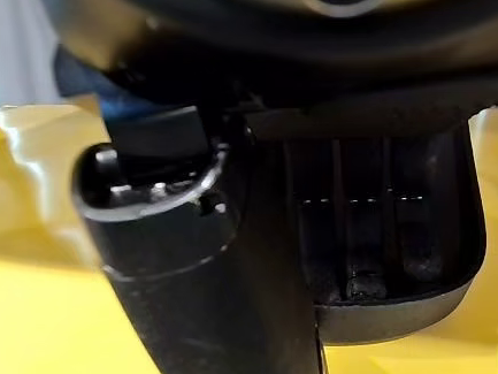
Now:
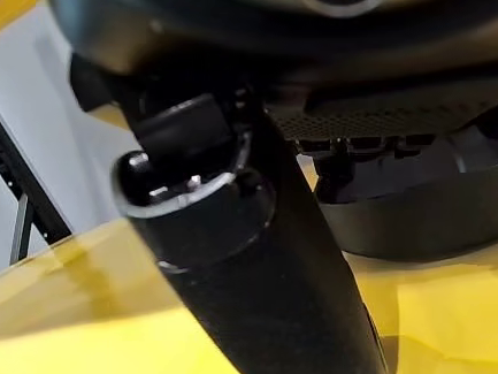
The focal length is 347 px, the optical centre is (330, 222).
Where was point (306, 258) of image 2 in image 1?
on the gripper
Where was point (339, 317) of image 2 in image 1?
on the gripper
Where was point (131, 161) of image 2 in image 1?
on the gripper
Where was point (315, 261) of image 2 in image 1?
on the gripper
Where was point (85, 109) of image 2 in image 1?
on the gripper
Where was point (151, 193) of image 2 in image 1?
on the gripper
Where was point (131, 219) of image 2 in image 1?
on the gripper
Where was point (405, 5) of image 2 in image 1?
on the gripper
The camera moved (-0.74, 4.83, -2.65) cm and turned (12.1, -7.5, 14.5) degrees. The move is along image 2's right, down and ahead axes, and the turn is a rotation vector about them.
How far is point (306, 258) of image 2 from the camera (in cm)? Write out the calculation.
Same point in image 1: it moves with the camera, so can't triangulate
Depth ≈ 5.5 cm
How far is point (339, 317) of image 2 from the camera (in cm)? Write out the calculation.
Same point in image 1: it moves with the camera, so can't triangulate
Depth ≈ 6.1 cm
